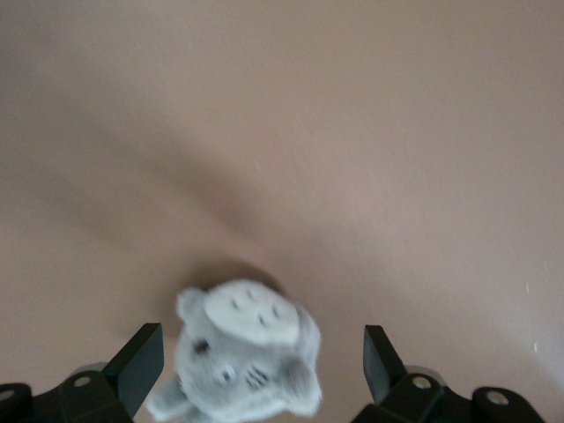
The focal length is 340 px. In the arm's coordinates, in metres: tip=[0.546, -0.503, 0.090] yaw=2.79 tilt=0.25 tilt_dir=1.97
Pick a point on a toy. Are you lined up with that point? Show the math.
Toy: at (242, 352)
Spot straight below the gripper: (254, 295)
Gap right in the picture ≈ -0.010 m
Gap up in the picture ≈ -0.023 m
Picture right, in the arm's axes = (cos(yaw), sin(yaw)) = (cos(2.79), sin(2.79)) = (-0.939, 0.344)
Picture up, in the arm's axes = (-sin(yaw), cos(yaw)) = (-0.344, -0.939)
Move = gap right × picture right + gap up × picture up = -0.010 × (-0.939, 0.344) + (-0.023) × (-0.344, -0.939) = (0.017, 0.018) m
Goal = tip + move = (0.546, -0.503) + (0.017, 0.018) = (0.563, -0.485) m
Distance to move = √(0.017² + 0.018²) = 0.025 m
Lined up (within 0.02 m)? 0.025 ≥ 0.02, so no
